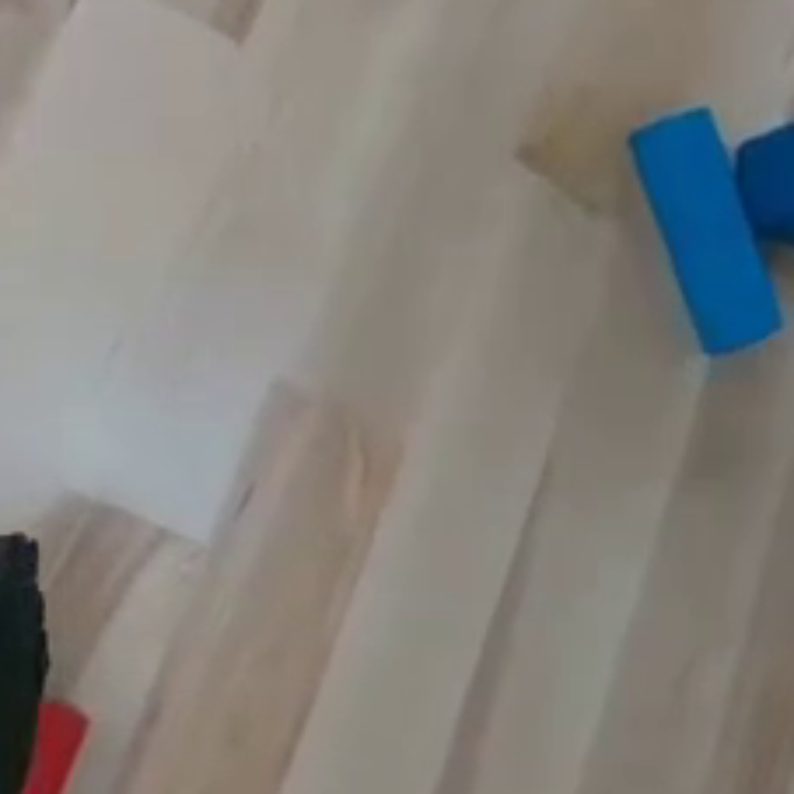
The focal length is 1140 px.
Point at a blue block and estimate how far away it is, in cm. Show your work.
Pixel: (680, 152)
Edges: (670, 121), (744, 344)
Apparent span = sqrt((744 - 670)**2 + (344 - 121)**2) = 235 px
Physical span ~ 7.4 cm
Depth = focal length * physical span / apparent span = 1140 * 7.4 / 235 = 35.9 cm
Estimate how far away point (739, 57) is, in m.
0.386
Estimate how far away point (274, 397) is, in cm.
30.9
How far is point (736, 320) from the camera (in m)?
0.358
